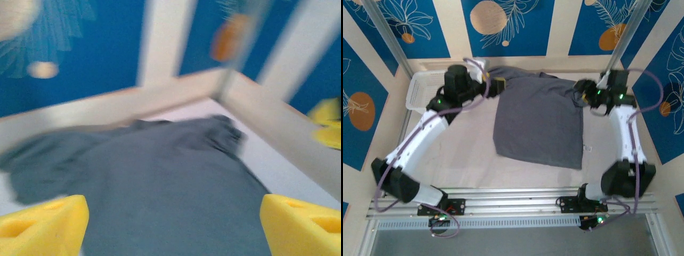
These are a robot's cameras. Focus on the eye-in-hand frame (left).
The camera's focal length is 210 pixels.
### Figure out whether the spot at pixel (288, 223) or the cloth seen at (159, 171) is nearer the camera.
The spot at pixel (288, 223).

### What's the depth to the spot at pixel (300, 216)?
About 6.9 centimeters.

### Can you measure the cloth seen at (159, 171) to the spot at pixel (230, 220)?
Around 20.3 centimeters, point to point.

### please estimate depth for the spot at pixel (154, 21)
It's roughly 47.6 centimeters from the lens.

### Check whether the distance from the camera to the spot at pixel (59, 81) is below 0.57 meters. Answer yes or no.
Yes

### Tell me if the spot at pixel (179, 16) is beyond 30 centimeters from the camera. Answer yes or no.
Yes

